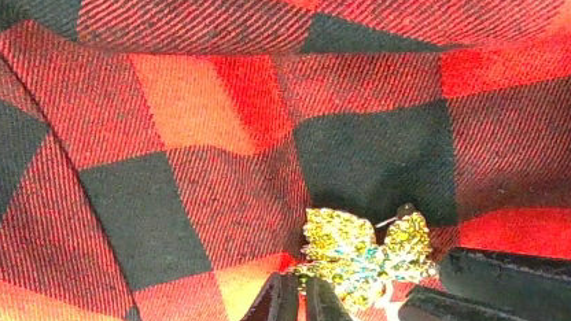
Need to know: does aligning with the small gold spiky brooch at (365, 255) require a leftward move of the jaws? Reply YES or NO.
NO
